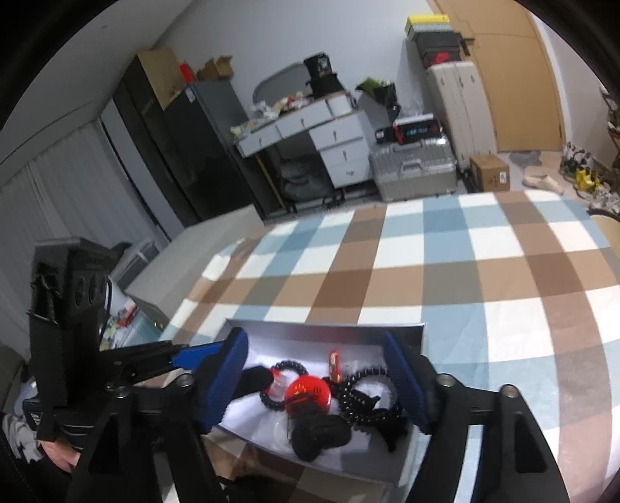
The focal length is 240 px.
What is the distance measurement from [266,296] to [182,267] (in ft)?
0.871

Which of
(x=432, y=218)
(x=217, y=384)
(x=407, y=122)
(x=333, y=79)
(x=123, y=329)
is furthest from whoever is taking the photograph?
(x=333, y=79)

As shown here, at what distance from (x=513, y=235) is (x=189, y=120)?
220.3cm

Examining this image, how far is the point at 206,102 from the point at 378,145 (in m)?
1.387

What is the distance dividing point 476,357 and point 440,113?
1.623m

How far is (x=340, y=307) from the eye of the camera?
26.3 cm

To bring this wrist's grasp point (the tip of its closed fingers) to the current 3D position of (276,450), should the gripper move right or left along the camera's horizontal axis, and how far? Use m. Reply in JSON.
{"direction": "left", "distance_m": 0.034}

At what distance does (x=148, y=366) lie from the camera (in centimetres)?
13.4

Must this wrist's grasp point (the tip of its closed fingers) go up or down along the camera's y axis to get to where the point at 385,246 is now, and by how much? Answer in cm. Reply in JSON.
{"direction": "up", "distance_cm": 6.7}

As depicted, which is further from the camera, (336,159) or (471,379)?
(336,159)

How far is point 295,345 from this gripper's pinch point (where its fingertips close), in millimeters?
83

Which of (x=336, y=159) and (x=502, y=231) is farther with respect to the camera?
(x=336, y=159)

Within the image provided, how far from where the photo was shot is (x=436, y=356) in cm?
16.9

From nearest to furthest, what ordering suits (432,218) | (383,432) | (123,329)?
1. (383,432)
2. (432,218)
3. (123,329)

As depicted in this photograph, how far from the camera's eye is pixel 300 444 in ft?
0.434

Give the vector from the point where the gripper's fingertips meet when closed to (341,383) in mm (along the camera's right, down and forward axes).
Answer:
(18, 53, 42)

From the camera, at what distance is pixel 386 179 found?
47.84 inches

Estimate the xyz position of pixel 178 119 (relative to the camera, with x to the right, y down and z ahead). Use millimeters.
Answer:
(-1203, -1303, 1522)

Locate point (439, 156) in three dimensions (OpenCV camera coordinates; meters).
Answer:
(0.634, -0.584, 1.019)

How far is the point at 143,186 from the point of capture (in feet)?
7.596

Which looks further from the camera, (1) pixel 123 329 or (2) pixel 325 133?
(2) pixel 325 133

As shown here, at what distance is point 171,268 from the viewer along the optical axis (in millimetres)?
506

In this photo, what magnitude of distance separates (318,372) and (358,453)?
0.280 feet

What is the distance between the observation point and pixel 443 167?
3.443 ft

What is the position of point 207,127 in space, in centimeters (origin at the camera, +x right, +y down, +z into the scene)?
(-88.0, -113.3, 152.4)

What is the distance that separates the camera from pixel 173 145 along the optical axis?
179.2 cm

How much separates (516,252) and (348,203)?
1.477 metres
